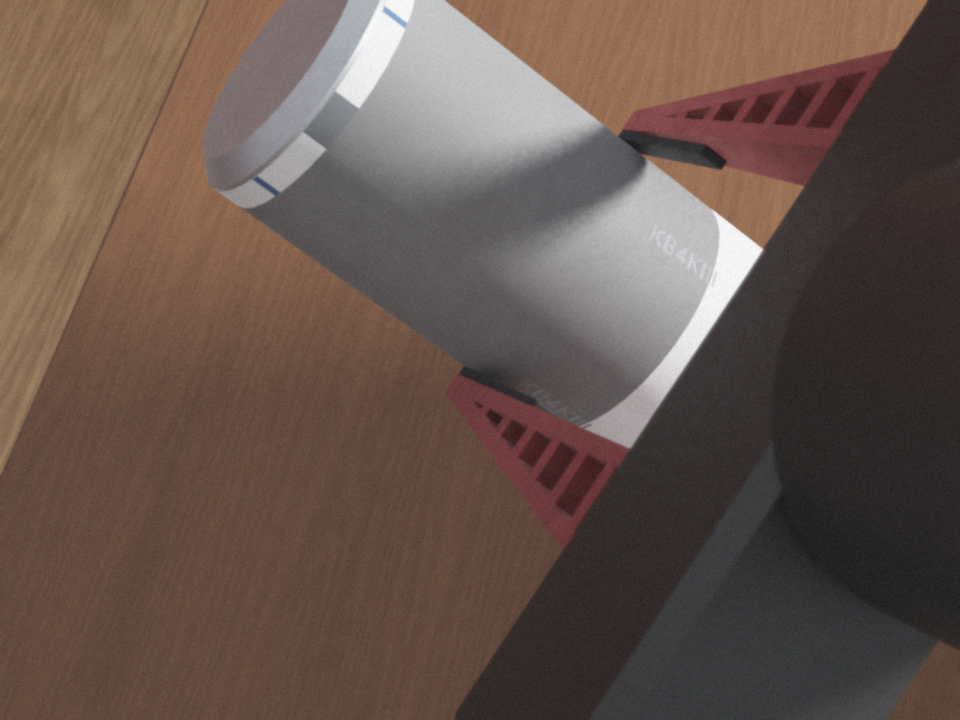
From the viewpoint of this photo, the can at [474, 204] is 43.7 cm away.
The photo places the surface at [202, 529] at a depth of 82.5 cm.
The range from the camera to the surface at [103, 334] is 87.9 cm.
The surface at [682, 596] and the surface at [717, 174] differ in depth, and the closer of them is the surface at [682, 596].
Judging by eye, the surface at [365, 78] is 42.6 cm from the camera.
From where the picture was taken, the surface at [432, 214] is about 43.6 cm away.
